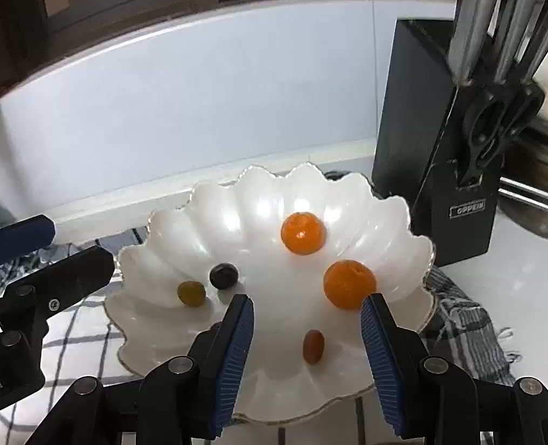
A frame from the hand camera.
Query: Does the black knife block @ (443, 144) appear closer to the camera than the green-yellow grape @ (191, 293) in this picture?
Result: yes
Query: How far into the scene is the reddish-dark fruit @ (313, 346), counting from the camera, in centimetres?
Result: ~25.3 centimeters
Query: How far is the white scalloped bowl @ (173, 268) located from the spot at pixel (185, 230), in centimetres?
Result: ~4.6 centimeters
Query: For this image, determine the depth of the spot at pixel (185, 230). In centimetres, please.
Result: ~36.0 centimeters
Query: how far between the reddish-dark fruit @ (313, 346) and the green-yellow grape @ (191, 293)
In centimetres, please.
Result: ~12.9 centimeters
